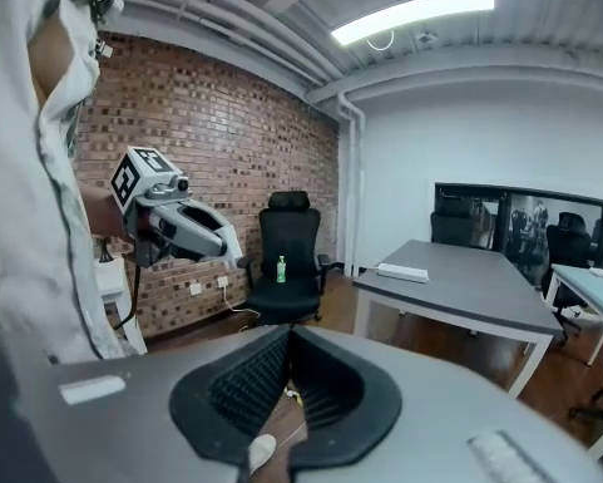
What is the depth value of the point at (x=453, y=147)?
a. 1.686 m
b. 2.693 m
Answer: a
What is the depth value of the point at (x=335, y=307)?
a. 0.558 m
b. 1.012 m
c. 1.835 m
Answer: c
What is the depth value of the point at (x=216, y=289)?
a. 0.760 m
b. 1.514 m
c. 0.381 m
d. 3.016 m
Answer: b
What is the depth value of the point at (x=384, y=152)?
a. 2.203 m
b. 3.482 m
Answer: a
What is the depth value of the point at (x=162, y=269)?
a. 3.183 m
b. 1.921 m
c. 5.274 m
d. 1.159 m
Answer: d
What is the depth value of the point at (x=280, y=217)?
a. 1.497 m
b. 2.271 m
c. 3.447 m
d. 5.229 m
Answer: a
